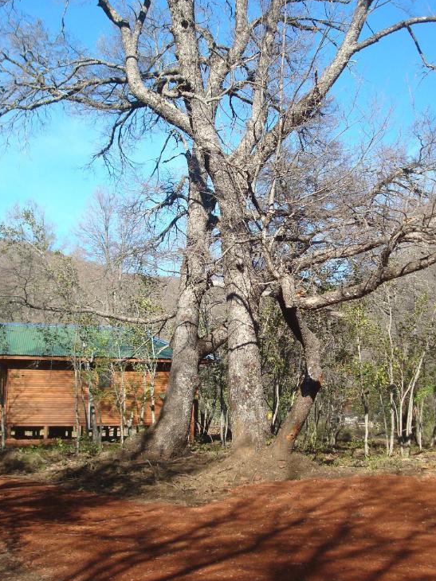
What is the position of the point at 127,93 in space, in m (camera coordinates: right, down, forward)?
(-2.07, -4.52, 14.80)

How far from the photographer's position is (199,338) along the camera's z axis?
1355cm

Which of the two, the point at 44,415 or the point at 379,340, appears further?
the point at 44,415

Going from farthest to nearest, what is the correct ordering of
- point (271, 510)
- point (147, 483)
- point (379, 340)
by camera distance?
point (379, 340) → point (147, 483) → point (271, 510)

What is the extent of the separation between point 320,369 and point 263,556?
4899mm

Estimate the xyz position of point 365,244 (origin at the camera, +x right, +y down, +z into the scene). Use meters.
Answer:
(2.30, -0.71, 10.07)

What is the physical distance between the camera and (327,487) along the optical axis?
9.06 m

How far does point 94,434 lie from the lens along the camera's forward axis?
18.3 meters

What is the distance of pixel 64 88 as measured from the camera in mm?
13781

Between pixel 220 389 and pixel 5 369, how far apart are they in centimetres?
738

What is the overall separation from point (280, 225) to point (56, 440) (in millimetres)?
13154

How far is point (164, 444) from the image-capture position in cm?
1263

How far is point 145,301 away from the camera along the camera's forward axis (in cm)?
1577

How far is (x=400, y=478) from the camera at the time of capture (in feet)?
30.9

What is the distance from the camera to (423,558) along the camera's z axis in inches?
221

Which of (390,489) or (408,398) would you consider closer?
(390,489)

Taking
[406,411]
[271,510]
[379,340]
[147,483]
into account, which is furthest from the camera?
[406,411]

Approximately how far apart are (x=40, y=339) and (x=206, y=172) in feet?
34.1

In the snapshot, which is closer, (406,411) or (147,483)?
(147,483)

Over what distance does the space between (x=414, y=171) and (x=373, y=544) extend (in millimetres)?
6579

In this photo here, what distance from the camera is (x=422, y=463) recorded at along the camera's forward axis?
36.7ft

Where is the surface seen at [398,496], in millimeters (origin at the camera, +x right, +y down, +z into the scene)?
(2323, 2646, 8268)

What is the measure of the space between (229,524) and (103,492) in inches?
139
